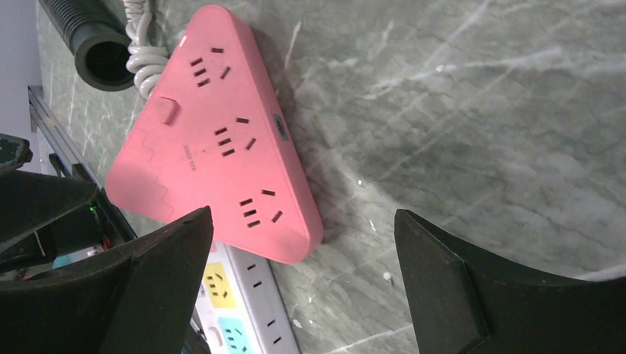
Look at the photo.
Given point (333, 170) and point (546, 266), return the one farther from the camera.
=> point (333, 170)
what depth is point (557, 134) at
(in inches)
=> 4.7 in
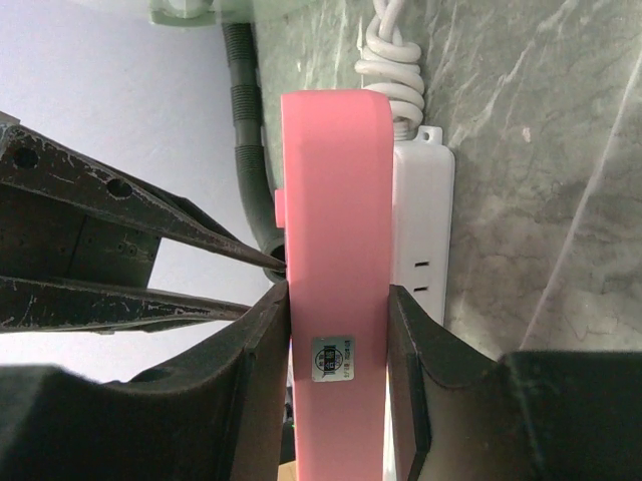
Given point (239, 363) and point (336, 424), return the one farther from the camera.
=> point (336, 424)
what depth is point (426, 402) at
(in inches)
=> 2.4 in
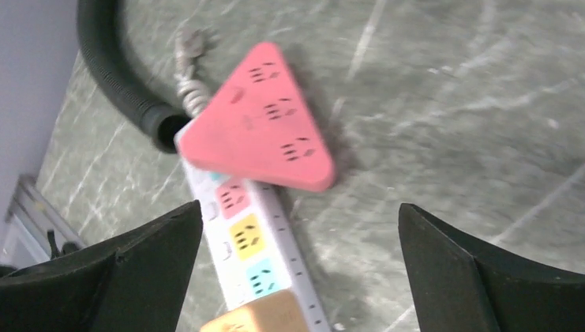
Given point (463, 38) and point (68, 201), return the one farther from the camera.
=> point (68, 201)
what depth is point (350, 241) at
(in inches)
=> 11.5 in
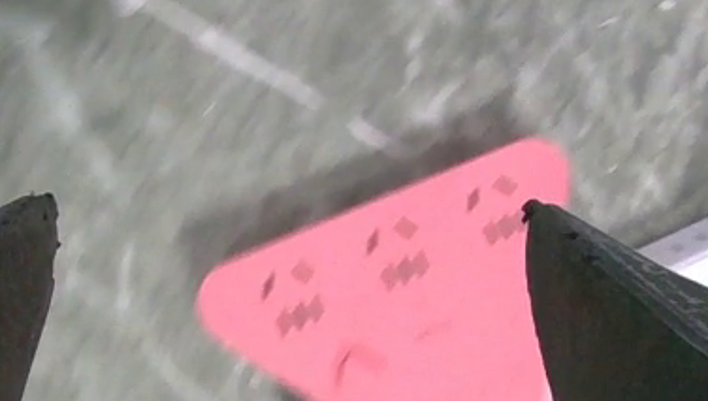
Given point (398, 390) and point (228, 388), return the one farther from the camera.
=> point (228, 388)
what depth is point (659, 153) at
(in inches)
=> 14.4 in
